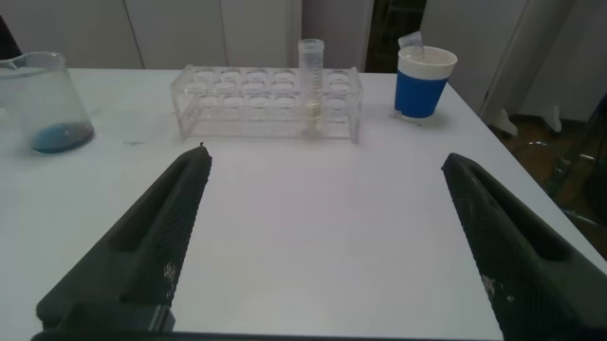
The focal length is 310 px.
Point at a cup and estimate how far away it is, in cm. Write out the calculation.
Position in the image: (424, 71)
Edge pixels: (422, 117), (428, 46)
Apparent span = √((428 − 422)² + (117 − 46)²) = 71 px
True span ≈ 10.0 cm
Depth = focal length × true span / apparent span = 310 × 10.0 / 71 = 43.7 cm
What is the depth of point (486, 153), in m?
0.399
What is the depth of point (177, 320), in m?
0.231
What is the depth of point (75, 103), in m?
0.383
